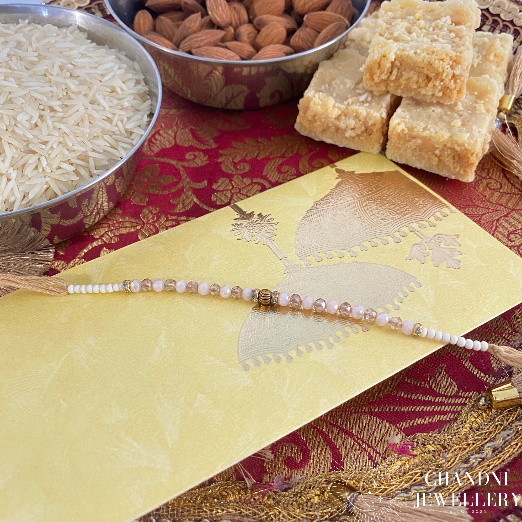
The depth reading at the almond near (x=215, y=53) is 32.6 centimetres.
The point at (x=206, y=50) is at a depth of 32.6 centimetres.
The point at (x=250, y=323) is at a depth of 27.6 centimetres.
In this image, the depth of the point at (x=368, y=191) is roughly 31.6 centimetres.
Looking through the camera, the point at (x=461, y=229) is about 30.0 centimetres away.
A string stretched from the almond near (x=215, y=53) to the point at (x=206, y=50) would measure 0.4 centimetres.
